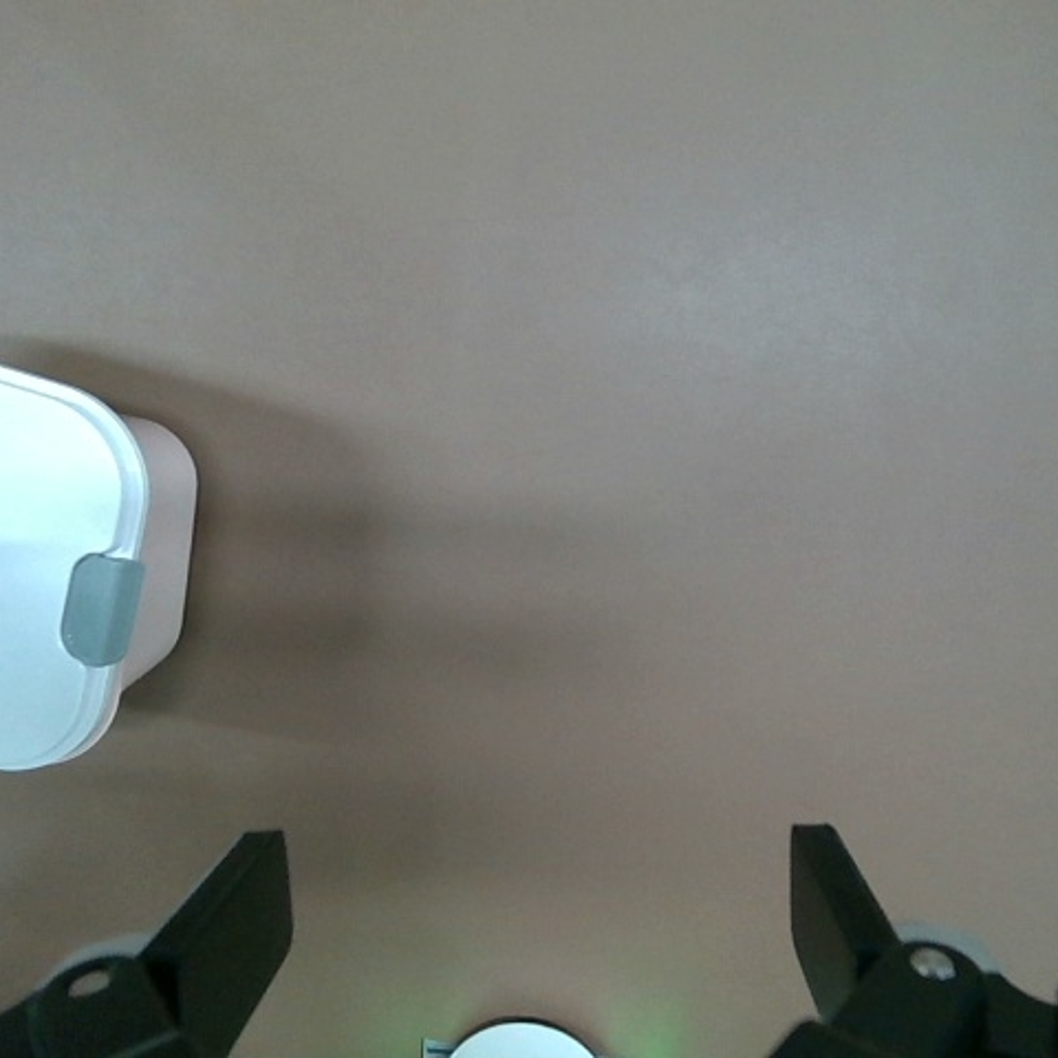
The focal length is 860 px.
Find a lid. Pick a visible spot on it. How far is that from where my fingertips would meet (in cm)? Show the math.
Where the fingertips would meet: at (542, 843), depth ~ 16.4 cm
Lid: at (16, 479), depth ~ 49.0 cm
Ahead = object depth - fingertip depth = 49.0 - 16.4 = 32.6 cm
Right of the fingertips ~ -32.7 cm
Down from the fingertips ~ -9.1 cm
Total distance = sqrt(ahead**2 + right**2 + down**2) = sqrt(32.6**2 + (-32.7)**2 + (-9.1)**2) = 47.1 cm
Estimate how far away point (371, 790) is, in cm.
68.5
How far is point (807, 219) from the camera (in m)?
0.601
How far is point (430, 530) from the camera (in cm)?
64.8
